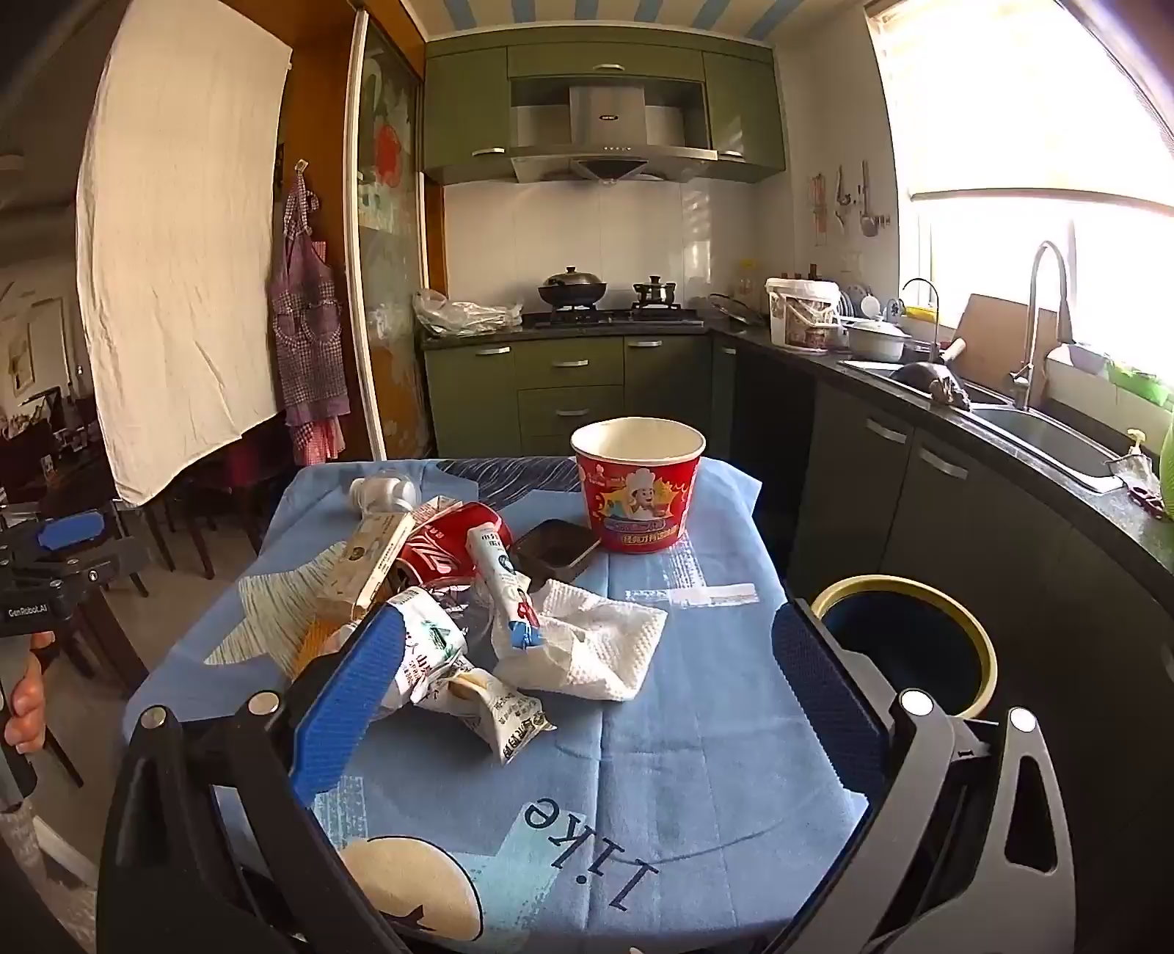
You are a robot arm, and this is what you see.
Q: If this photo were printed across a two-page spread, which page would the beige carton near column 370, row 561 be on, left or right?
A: Left.
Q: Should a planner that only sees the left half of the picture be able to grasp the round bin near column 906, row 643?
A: No.
